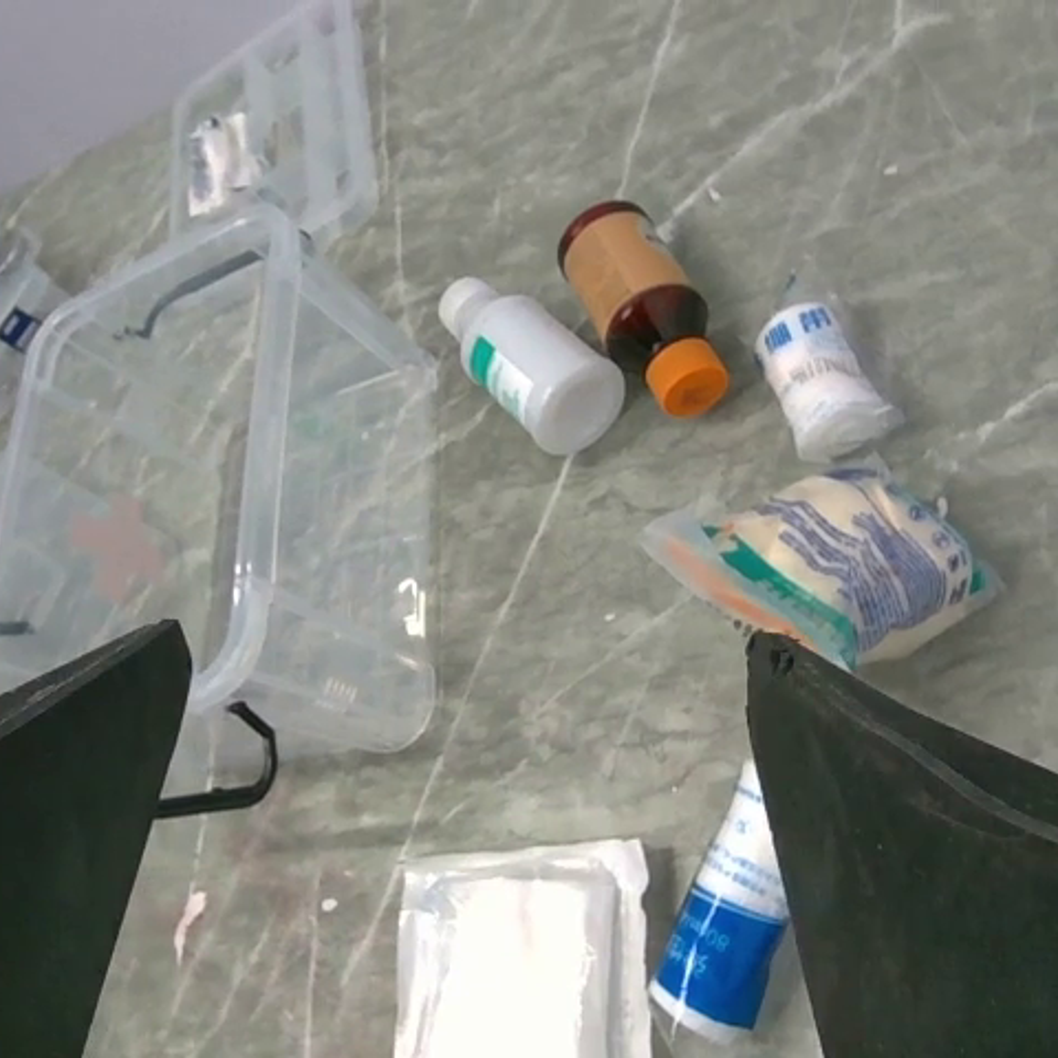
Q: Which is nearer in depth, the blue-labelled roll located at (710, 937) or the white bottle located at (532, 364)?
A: the blue-labelled roll
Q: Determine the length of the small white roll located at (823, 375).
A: around 6.0 centimeters
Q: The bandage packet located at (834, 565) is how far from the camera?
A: around 29.2 centimeters
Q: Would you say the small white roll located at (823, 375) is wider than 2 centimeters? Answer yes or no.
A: yes
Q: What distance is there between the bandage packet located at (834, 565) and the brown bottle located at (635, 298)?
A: around 14.5 centimeters
